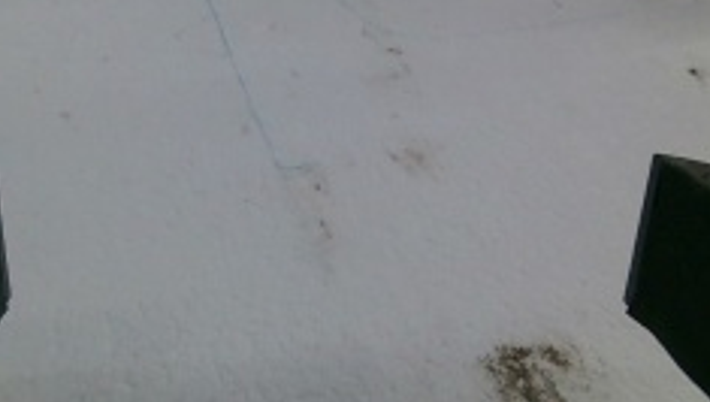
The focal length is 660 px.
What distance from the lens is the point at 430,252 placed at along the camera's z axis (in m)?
0.191

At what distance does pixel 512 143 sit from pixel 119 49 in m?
0.141

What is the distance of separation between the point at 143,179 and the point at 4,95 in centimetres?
6.2

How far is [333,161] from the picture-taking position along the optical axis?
207 millimetres

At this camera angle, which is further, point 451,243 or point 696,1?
point 696,1

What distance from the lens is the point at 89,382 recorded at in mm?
150

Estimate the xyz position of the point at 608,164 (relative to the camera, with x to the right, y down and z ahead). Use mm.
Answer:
(80, -12, 226)

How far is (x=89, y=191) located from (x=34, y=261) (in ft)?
0.088

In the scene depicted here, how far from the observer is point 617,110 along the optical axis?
245 millimetres

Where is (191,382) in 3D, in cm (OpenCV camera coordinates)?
(-3.9, 4.3, 15.5)

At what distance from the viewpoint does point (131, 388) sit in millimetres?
151

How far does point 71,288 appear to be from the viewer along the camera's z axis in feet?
0.538

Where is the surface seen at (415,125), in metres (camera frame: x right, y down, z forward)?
(0.019, -0.026, 0.224)

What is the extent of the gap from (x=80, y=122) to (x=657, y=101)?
0.202 m

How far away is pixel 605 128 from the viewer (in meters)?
0.238

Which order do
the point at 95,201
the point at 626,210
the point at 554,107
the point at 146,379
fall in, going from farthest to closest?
the point at 554,107, the point at 626,210, the point at 95,201, the point at 146,379

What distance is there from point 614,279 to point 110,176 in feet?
0.480

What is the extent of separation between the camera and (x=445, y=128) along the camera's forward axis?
0.737 feet

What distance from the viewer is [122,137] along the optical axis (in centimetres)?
20.0

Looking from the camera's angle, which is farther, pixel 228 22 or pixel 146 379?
pixel 228 22

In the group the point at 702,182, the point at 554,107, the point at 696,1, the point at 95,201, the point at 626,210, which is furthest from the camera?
the point at 696,1

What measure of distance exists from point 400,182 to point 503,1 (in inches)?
4.67
